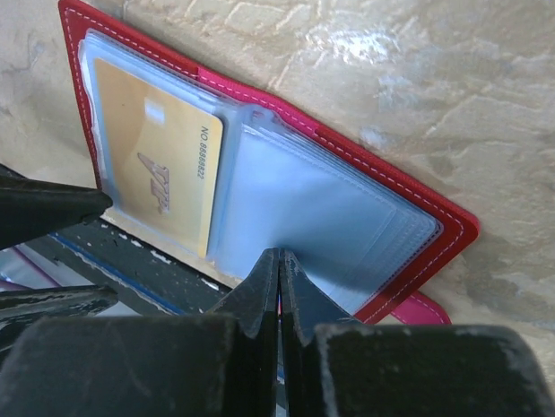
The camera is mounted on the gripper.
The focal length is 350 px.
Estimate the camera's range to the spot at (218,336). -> about 3.3 cm
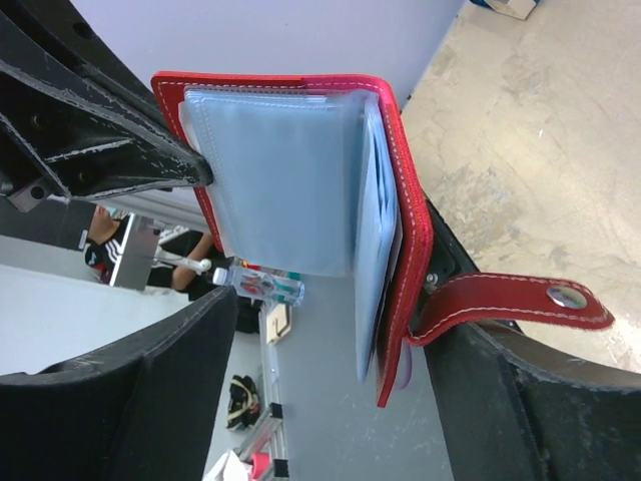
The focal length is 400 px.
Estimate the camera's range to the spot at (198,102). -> about 13.9 cm
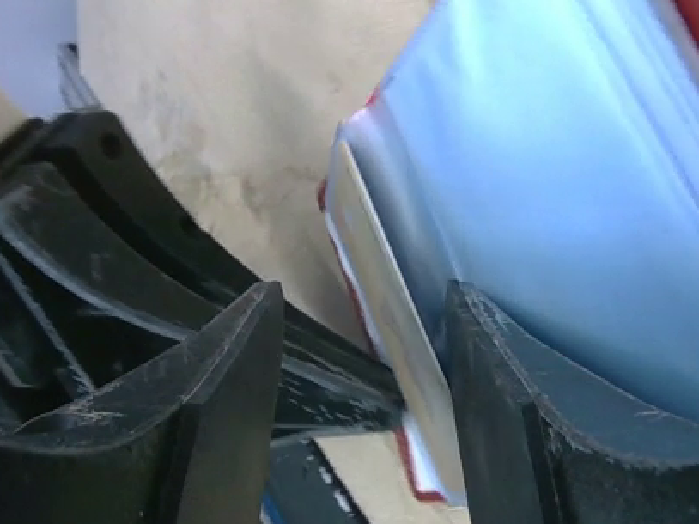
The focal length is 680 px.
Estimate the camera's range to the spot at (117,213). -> about 18.2 cm
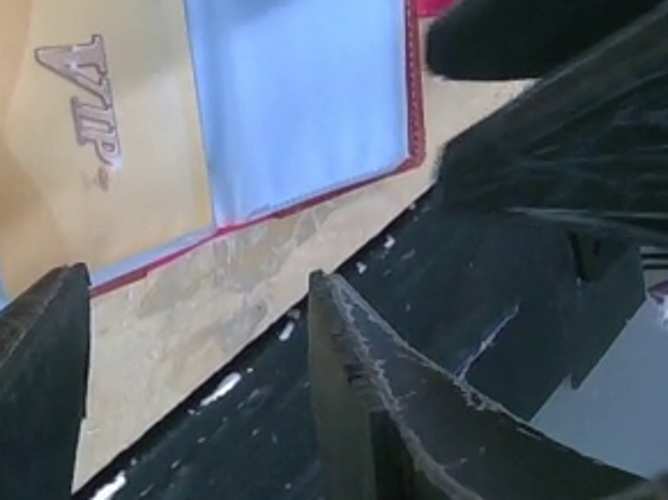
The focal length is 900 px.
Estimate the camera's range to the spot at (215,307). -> about 23.7 cm
